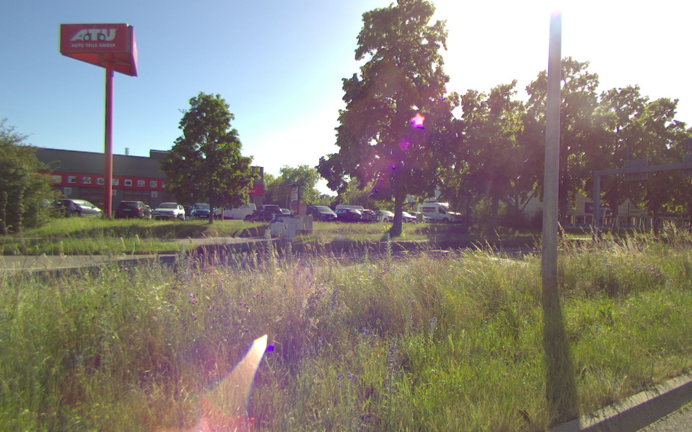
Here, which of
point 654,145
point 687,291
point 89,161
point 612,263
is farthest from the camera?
point 89,161

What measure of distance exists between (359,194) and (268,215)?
123 ft

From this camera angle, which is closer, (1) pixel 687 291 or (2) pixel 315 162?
(1) pixel 687 291

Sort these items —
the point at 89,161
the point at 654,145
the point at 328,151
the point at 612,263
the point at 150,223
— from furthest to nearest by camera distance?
1. the point at 89,161
2. the point at 654,145
3. the point at 328,151
4. the point at 150,223
5. the point at 612,263

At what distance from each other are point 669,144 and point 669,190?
590 centimetres

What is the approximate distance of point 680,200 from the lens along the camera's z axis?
54.7 meters

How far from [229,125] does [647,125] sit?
160ft

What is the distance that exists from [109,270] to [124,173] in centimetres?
5201

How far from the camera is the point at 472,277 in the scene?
577cm

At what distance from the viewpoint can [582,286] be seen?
6.15 m

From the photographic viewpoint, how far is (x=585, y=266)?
6992 mm

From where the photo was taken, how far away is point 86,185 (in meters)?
54.6

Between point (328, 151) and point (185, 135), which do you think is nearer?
point (185, 135)

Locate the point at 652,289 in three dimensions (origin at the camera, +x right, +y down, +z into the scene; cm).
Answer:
(481, 111, 588)

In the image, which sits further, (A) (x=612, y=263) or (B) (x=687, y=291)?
(A) (x=612, y=263)

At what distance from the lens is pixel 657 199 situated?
47.7m

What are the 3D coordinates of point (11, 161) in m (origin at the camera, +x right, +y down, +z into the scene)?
(-18.97, -3.00, 22.29)

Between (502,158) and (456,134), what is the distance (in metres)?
3.95

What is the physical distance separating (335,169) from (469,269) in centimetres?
2254

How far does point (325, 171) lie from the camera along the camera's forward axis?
27.4 metres

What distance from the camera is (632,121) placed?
3924cm

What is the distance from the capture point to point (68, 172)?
45.9 m

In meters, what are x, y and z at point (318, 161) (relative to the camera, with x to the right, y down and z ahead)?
(-1.96, -3.80, 27.49)
